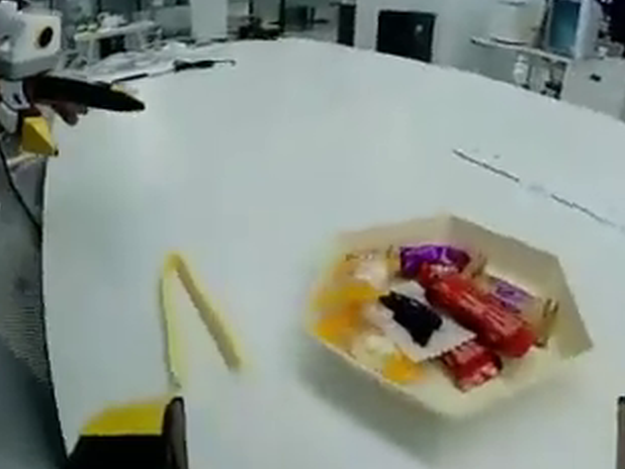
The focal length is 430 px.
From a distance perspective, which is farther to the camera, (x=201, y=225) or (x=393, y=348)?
(x=201, y=225)

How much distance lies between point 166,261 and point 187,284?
0.129ft

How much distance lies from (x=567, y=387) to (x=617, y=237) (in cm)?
25.8

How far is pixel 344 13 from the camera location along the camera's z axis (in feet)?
11.908

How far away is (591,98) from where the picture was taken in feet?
6.314

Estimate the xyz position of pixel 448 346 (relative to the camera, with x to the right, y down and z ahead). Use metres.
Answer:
(0.086, 0.075, 0.263)

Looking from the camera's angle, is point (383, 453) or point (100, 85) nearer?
point (383, 453)

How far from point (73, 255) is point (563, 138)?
814 mm

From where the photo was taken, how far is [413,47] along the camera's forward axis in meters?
2.737

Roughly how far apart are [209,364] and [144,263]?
0.151m

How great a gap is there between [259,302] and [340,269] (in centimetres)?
7.2

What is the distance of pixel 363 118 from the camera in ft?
2.558

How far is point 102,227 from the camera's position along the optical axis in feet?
1.487

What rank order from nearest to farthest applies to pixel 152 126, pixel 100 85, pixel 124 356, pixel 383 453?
pixel 383 453
pixel 124 356
pixel 100 85
pixel 152 126

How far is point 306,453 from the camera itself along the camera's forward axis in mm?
225

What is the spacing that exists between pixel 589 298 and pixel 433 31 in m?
2.951

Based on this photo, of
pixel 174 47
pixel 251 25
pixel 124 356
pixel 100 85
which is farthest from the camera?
pixel 251 25

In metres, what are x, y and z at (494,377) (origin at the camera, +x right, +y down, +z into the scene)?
(0.118, 0.098, 0.255)

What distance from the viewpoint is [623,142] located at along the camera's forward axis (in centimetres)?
70.1

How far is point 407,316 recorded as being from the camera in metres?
0.283

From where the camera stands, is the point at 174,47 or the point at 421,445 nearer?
the point at 421,445

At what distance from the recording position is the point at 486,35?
2.857 meters

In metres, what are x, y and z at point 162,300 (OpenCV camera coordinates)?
(-0.129, 0.056, 0.347)
